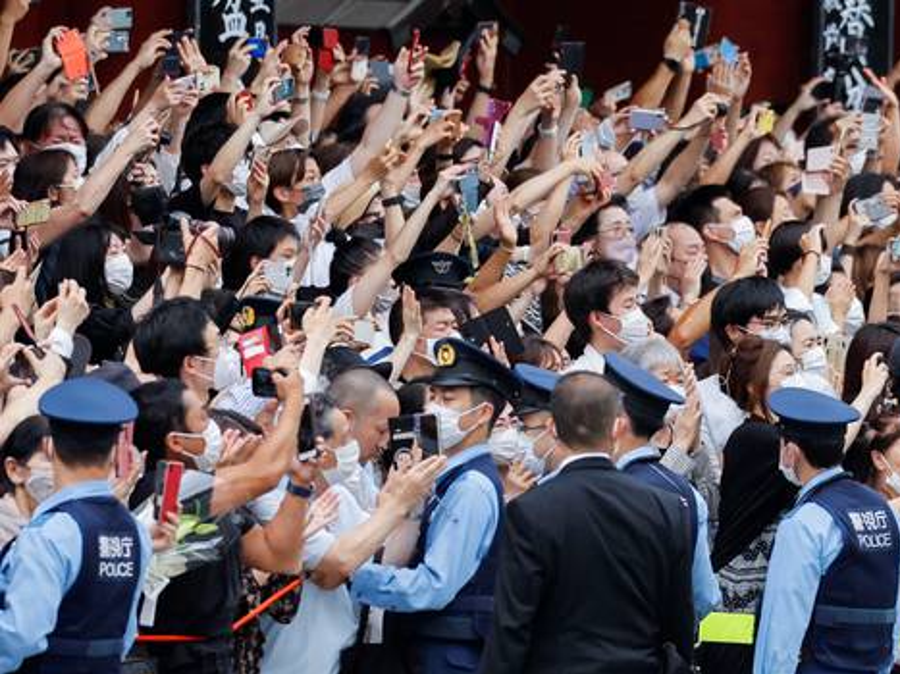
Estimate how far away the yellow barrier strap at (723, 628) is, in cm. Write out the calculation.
Endpoints: (699, 627), (754, 629)
Physical size ≈ 19.3 cm
Apparent size = sqrt((754 - 699)^2 + (629 - 627)^2) = 55 px
Focal length ≈ 4840 px
Distance from the camera = focal length * physical size / apparent size = 4840 * 19.3 / 55 = 1698.4 cm
